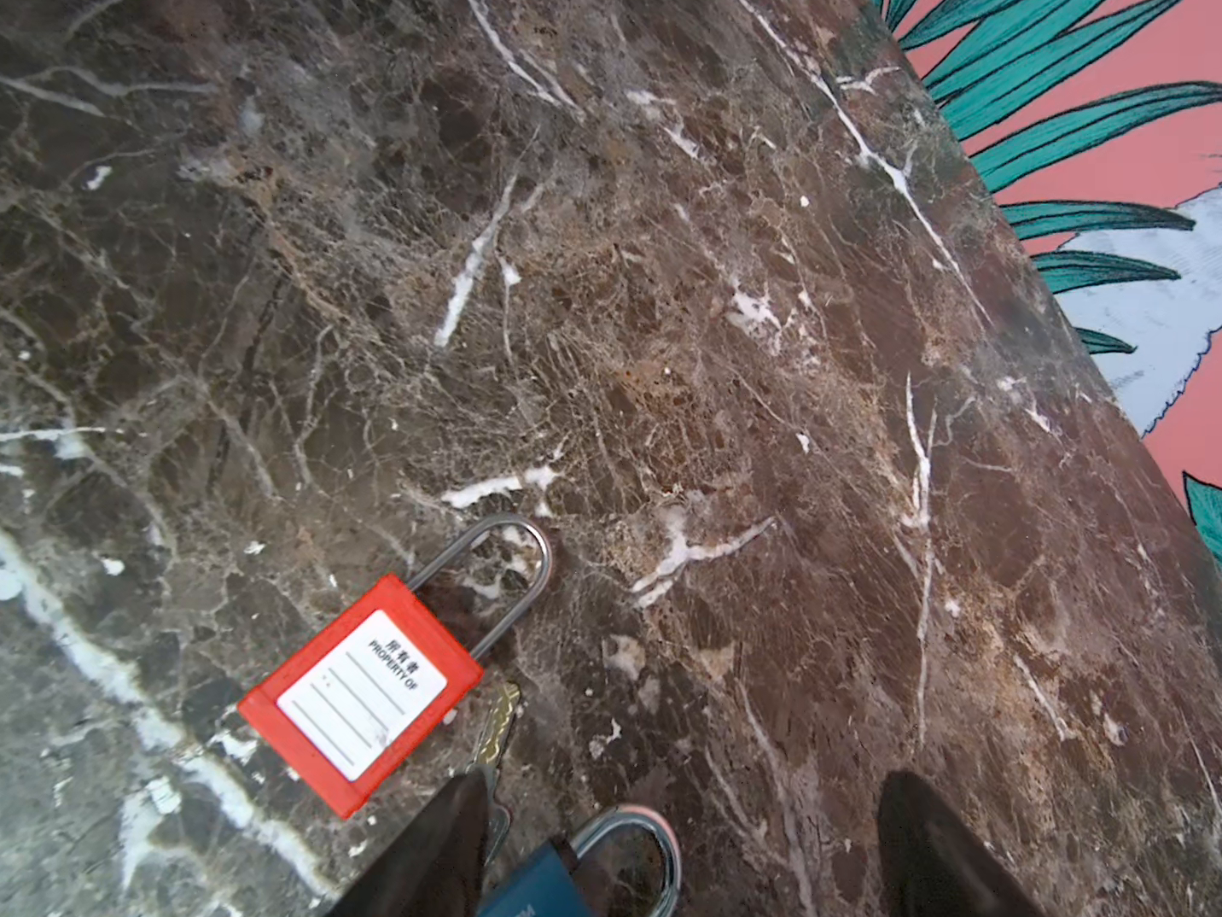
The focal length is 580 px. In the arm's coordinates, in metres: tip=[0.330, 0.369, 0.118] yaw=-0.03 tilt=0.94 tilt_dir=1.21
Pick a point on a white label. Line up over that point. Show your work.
White label: at (375, 682)
Going straight down, the gripper lands at: (541, 770)
Error right in the picture ~ -0.050 m
Error up in the picture ~ 0.023 m
Picture right, in the arm's axes = (cos(yaw), sin(yaw)) = (cos(-0.03), sin(-0.03)) = (1.000, -0.030)
Picture up, in the arm's axes = (-sin(yaw), cos(yaw)) = (0.030, 1.000)
Move = error right * picture right + error up * picture up = -0.050 * (1.000, -0.030) + 0.023 * (0.030, 1.000) = (-0.049, 0.025) m
New position = tip + move = (0.330, 0.369) + (-0.049, 0.025) = (0.281, 0.394) m
Length of the move = sqrt((-0.049)**2 + 0.025**2) = 0.055 m
Lined up before the move (within 0.02 m)? 0.055 >= 0.02, so no
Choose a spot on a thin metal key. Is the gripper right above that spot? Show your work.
Thin metal key: at (501, 718)
Going straight down, the gripper lands at: (541, 770)
Error right in the picture ~ -0.014 m
Error up in the picture ~ 0.015 m
Picture right, in the arm's axes = (cos(yaw), sin(yaw)) = (cos(-0.03), sin(-0.03)) = (1.000, -0.030)
Picture up, in the arm's axes = (-sin(yaw), cos(yaw)) = (0.030, 1.000)
Move = error right * picture right + error up * picture up = -0.014 * (1.000, -0.030) + 0.015 * (0.030, 1.000) = (-0.014, 0.015) m
New position = tip + move = (0.330, 0.369) + (-0.014, 0.015) = (0.316, 0.384) m
Length of the move = sqrt((-0.014)**2 + 0.015**2) = 0.021 m
Lined up (within 0.02 m)? 0.021 >= 0.02, so no
